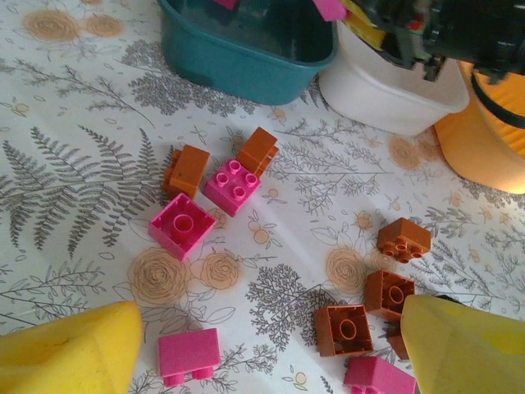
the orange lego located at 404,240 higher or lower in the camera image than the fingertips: higher
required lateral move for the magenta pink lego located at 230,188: left
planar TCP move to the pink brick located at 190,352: left: 4.2 cm; down: 7.6 cm
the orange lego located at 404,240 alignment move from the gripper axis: right: 11.3 cm; down: 7.5 cm
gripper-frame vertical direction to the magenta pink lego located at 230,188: down
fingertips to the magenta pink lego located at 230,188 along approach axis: 14.9 cm
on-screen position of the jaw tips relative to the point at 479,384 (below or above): above
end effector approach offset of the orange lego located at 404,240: 15.4 cm
